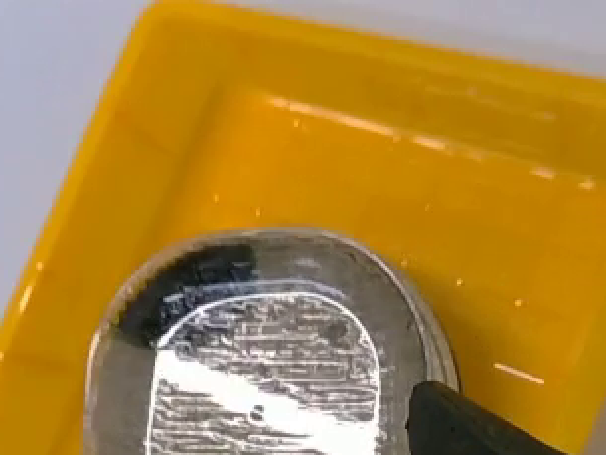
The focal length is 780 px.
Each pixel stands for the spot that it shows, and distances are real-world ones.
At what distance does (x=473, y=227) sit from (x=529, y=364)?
6.5 centimetres

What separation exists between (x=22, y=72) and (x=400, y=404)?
0.323 metres

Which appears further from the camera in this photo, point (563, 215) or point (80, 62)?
point (80, 62)

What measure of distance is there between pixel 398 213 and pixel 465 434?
0.843ft

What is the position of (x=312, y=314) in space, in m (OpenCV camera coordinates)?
(0.004, 0.037, 0.327)

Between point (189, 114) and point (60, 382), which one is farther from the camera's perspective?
point (189, 114)

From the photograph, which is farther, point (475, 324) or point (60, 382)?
point (60, 382)

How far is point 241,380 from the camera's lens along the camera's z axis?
12.95 inches

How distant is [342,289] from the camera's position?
12.69 inches

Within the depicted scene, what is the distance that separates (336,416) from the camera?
311 mm

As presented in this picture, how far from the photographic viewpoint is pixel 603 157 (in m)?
0.325

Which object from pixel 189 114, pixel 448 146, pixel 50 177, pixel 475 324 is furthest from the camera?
pixel 50 177

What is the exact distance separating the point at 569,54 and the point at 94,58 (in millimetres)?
261

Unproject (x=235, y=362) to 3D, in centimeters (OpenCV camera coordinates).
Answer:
(-2.9, 5.8, 33.2)

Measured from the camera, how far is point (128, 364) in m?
0.337

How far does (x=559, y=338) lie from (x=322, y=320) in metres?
0.097

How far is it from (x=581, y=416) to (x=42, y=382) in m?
0.244

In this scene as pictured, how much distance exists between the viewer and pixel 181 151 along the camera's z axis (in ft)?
1.343

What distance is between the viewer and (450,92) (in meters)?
0.335

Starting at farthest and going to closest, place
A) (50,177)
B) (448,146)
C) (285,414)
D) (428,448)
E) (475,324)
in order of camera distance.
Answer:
(50,177)
(448,146)
(475,324)
(285,414)
(428,448)

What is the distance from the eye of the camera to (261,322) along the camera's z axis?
0.333 m

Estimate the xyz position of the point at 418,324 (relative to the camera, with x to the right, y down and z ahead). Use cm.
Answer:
(4.4, 3.8, 30.4)

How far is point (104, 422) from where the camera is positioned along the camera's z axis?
0.329 meters
